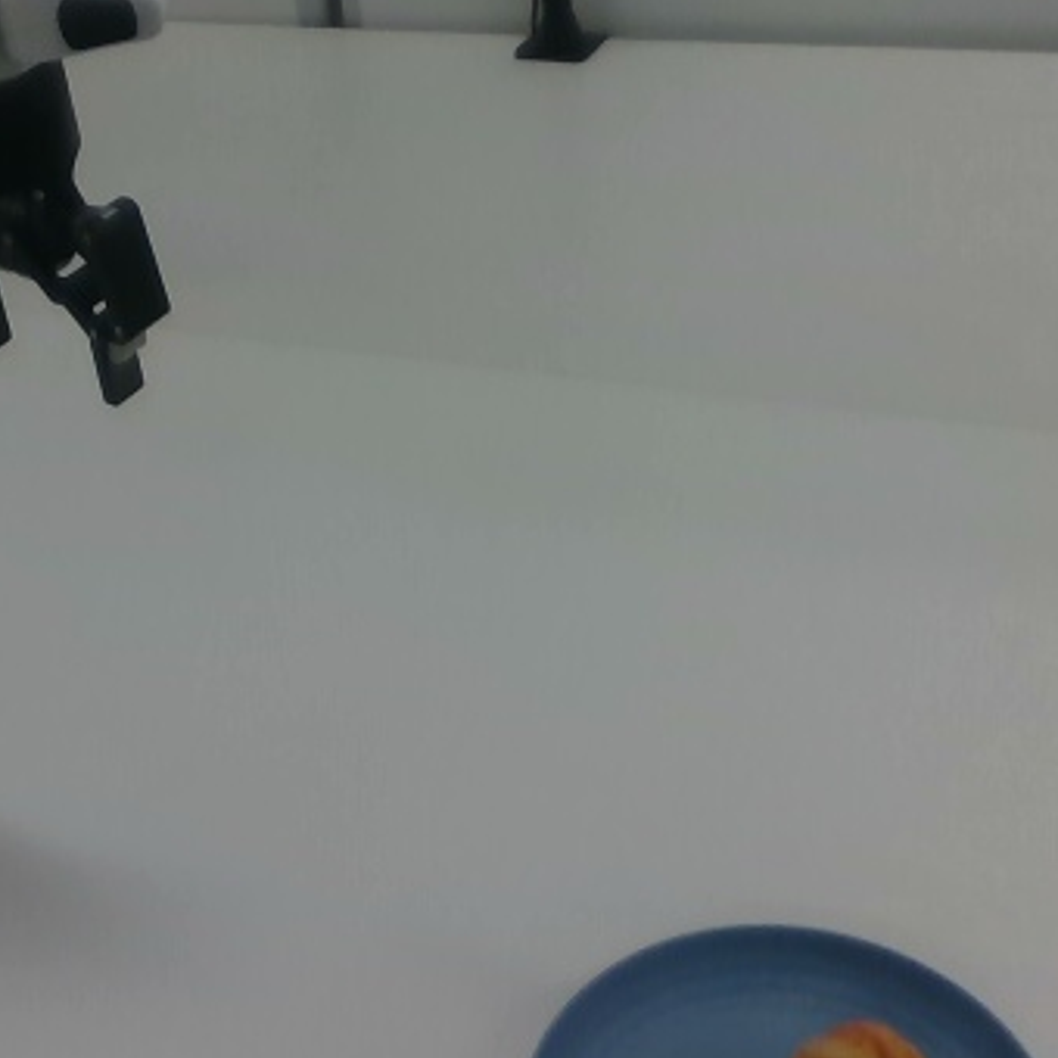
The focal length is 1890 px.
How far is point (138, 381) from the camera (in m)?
0.88
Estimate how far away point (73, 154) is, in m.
0.83
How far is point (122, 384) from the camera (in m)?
0.87
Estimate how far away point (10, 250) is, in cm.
84.8
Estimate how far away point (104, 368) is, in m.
0.87
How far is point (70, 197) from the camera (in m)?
0.84
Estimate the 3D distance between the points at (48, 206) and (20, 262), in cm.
3.6
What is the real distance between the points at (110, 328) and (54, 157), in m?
0.08
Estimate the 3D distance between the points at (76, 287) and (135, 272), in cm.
3.3
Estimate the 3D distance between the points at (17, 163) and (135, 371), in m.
0.12
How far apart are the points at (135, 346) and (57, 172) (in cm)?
9.1
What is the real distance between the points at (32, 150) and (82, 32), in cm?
5.9
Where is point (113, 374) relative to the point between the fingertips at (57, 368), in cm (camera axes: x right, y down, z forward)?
3.1, 0.4, -4.2
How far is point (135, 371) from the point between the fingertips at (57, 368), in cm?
5.6
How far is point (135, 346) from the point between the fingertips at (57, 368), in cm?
6.3
